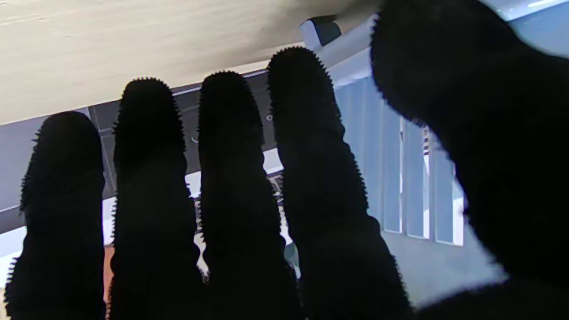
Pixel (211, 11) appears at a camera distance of 26.6 cm.
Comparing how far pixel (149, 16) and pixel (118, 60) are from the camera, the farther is pixel (118, 60).
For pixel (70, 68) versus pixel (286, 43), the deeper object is pixel (286, 43).
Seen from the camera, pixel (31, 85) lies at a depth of 29.7 cm.
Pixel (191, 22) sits 27.5 cm from the camera.
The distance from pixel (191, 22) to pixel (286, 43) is 15.6 cm.
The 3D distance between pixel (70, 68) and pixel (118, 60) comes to 3.5 cm.
